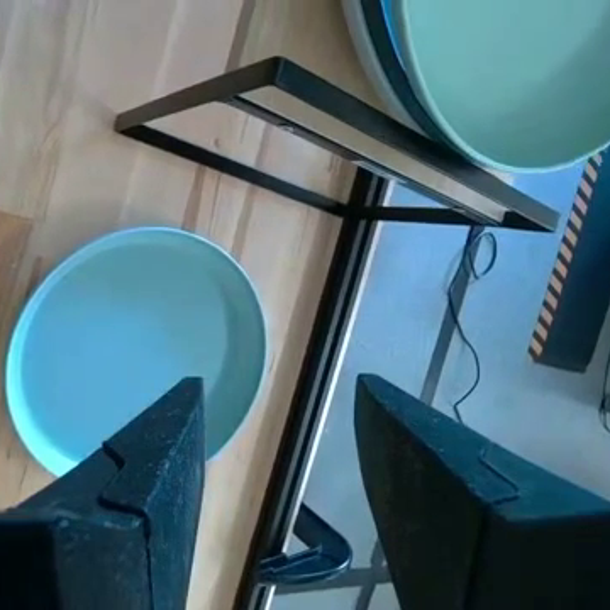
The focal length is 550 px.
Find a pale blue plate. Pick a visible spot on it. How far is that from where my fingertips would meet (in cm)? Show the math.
Where the fingertips would meet: at (285, 399), depth ~ 10.9 cm
Pale blue plate: at (141, 319), depth ~ 38.3 cm
Forward = object depth - fingertip depth = 38.3 - 10.9 = 27.4 cm
Right of the fingertips ~ -7.3 cm
Down from the fingertips ~ -0.9 cm
Distance = sqrt(forward**2 + right**2 + down**2) = sqrt(27.4**2 + (-7.3)**2 + (-0.9)**2) = 28.4 cm
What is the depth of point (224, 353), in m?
0.42
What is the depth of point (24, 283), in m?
0.34
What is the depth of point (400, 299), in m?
1.76
